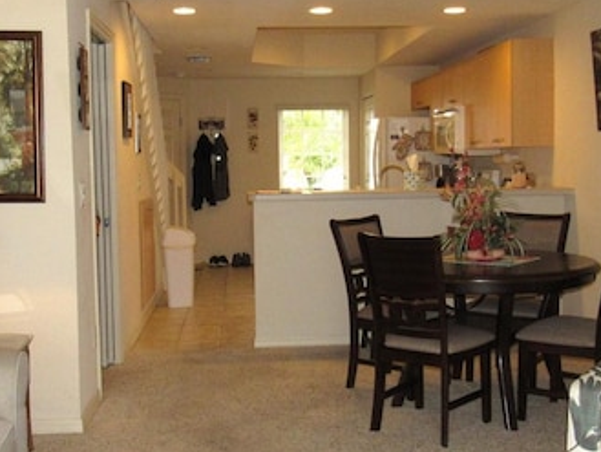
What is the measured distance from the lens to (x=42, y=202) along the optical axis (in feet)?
11.9

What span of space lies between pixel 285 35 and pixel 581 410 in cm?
672

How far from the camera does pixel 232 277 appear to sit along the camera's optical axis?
8.60m

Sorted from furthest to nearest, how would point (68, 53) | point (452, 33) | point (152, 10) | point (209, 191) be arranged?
point (209, 191), point (452, 33), point (152, 10), point (68, 53)

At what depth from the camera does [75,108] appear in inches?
148

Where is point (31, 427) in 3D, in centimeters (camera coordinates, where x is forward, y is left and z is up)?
(366, 123, -92)

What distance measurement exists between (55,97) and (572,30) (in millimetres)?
3310

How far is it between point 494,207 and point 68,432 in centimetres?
231

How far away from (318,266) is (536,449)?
2.19m

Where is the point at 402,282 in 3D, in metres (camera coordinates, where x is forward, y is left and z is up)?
(3.52, -0.45, -0.25)

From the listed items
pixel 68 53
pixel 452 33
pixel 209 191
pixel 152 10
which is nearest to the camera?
pixel 68 53

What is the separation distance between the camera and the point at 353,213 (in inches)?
212

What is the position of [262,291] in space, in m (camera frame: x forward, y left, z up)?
(5.30, 0.25, -0.43)

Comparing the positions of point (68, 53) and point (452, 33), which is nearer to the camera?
point (68, 53)

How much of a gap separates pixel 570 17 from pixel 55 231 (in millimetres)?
3504

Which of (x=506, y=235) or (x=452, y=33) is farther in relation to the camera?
(x=452, y=33)

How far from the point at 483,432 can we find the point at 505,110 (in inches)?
107

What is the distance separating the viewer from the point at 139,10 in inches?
200

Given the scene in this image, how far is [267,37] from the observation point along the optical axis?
8.39 meters

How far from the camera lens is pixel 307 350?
17.1ft

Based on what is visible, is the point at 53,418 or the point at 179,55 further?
the point at 179,55

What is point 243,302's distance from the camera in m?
7.02

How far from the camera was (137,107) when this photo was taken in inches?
230
